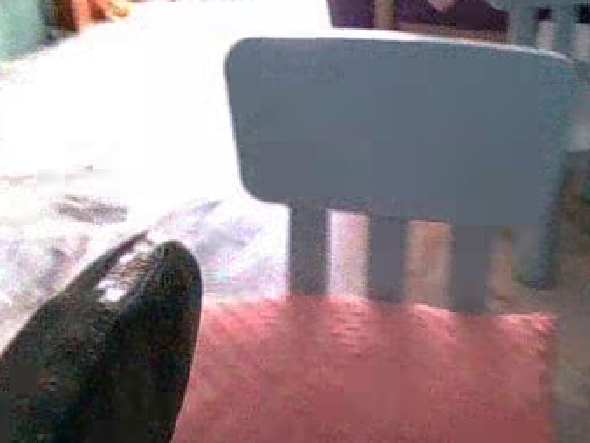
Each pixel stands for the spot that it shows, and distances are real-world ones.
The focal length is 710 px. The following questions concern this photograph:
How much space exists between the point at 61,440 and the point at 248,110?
2.319 feet

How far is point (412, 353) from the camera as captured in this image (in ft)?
2.276

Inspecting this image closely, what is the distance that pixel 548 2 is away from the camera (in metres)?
1.306

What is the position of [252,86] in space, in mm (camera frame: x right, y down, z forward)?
(-42, -139, 747)

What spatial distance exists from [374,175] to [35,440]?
0.685 meters

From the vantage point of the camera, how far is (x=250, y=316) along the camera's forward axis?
2.532ft

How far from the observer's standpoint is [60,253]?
1.530 m

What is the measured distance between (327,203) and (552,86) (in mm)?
261

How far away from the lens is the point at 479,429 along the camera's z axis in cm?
62.2

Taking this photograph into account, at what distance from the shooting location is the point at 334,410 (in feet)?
2.142

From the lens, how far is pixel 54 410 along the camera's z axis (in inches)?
2.59

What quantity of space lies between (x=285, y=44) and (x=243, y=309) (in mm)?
284

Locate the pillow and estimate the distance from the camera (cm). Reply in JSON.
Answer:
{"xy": [362, 410], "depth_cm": 64.7}

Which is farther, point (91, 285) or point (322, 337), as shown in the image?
point (322, 337)

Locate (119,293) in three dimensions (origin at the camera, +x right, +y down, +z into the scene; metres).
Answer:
(-0.019, 0.008, 0.083)

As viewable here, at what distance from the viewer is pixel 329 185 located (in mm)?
760

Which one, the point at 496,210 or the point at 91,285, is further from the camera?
the point at 496,210
